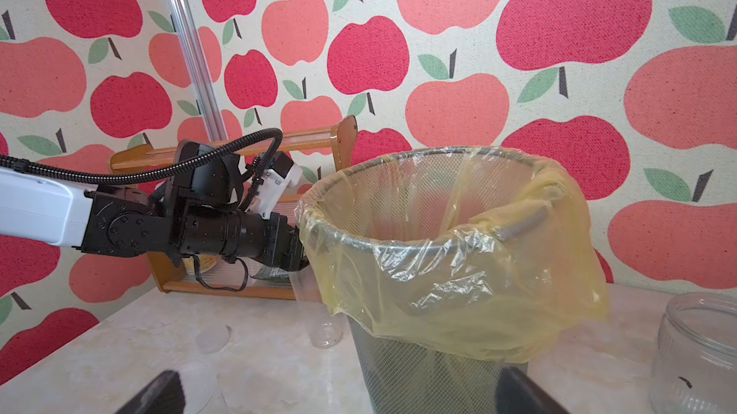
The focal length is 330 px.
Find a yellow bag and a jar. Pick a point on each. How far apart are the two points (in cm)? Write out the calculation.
Yellow bag: at (451, 252), depth ~ 22.4 cm
Jar: at (720, 390), depth ~ 28.3 cm
Offset across the image ~ 28.2 cm
Depth offset = 28.3 - 22.4 = 5.9 cm
Straight-line distance = sqrt(offset across the image**2 + depth offset**2) = sqrt(28.2**2 + 5.9**2) = 28.8 cm
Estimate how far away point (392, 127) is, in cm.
69.8
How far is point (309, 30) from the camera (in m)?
0.724
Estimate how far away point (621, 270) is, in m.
0.564
